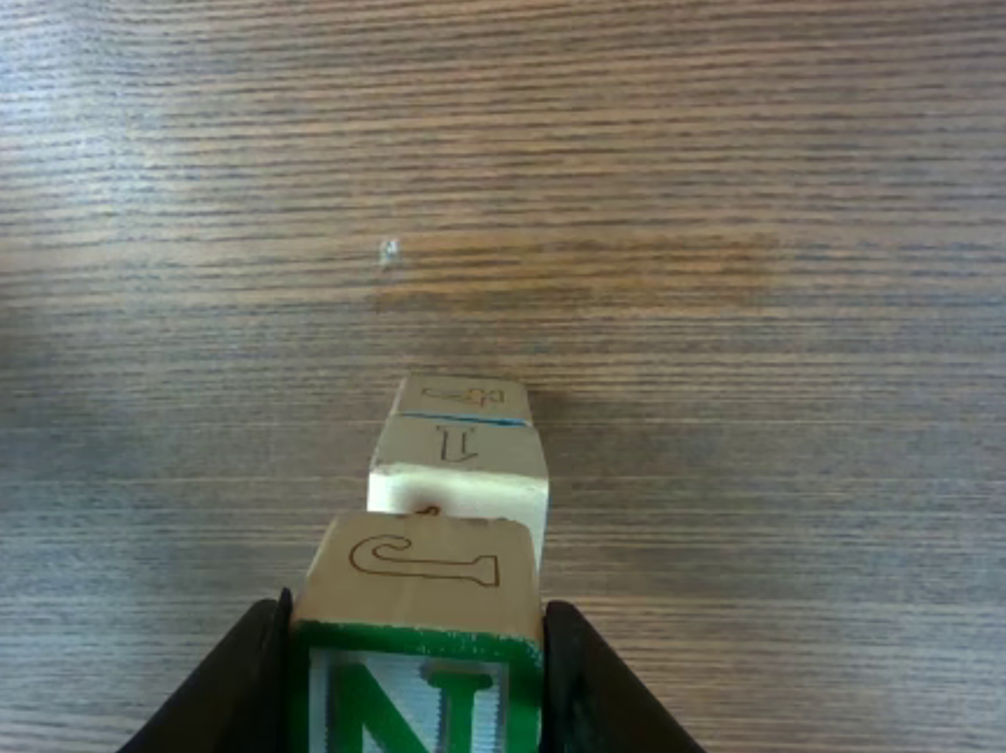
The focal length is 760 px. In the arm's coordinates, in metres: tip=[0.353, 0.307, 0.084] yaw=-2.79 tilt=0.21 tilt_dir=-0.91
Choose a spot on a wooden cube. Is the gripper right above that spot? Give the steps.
Wooden cube: at (414, 633)
Spot straight below the gripper: (414, 637)
Offset right in the image ≈ 0.000 m
Offset up in the image ≈ 0.005 m
Image right, in the arm's axes = (cos(yaw), sin(yaw)) = (cos(-2.79), sin(-2.79)) = (-0.939, -0.344)
Image up, in the arm's axes = (-sin(yaw), cos(yaw)) = (0.344, -0.939)
Move = offset right × image right + offset up × image up = 0.000 × (-0.939, -0.344) + 0.005 × (0.344, -0.939) = (0.002, -0.005) m
Target = tip + move = (0.353, 0.307) + (0.002, -0.005) = (0.355, 0.302) m
Distance to move = √(0.002² + (-0.005)²) = 0.005 m
Lined up (within 0.02 m)? 0.005 < 0.02, so yes
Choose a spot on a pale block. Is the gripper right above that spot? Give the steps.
Pale block: at (456, 468)
Spot straight below the gripper: (414, 637)
Offset right in the image ≈ 0.004 m
Offset up in the image ≈ 0.008 m
Image right, in the arm's axes = (cos(yaw), sin(yaw)) = (cos(-2.79), sin(-2.79)) = (-0.939, -0.344)
Image up, in the arm's axes = (-sin(yaw), cos(yaw)) = (0.344, -0.939)
Move = offset right × image right + offset up × image up = 0.004 × (-0.939, -0.344) + 0.008 × (0.344, -0.939) = (-0.001, -0.009) m
Target = tip + move = (0.353, 0.307) + (-0.001, -0.009) = (0.352, 0.298) m
Distance to move = √((-0.001)² + (-0.009)²) = 0.009 m
Lined up (within 0.02 m)? 0.009 < 0.02, so yes
